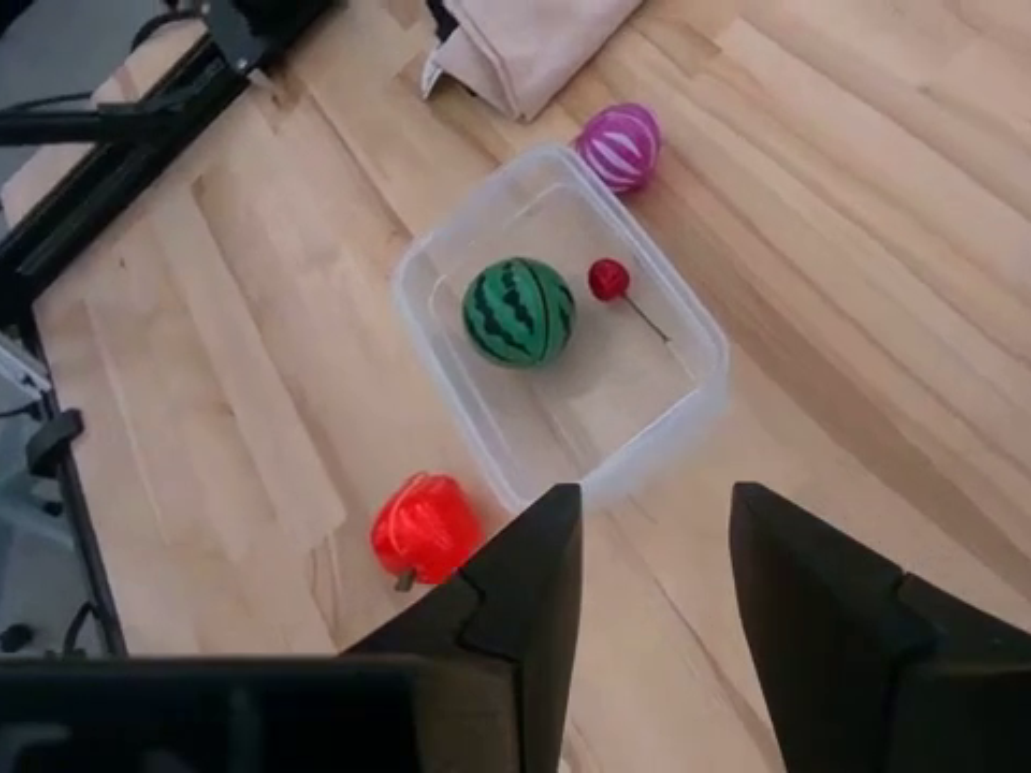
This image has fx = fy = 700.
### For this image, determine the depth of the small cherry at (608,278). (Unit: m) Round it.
0.40

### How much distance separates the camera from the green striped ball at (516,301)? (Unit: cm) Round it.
36

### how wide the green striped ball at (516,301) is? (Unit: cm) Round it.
6

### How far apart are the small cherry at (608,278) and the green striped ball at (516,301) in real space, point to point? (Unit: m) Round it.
0.06

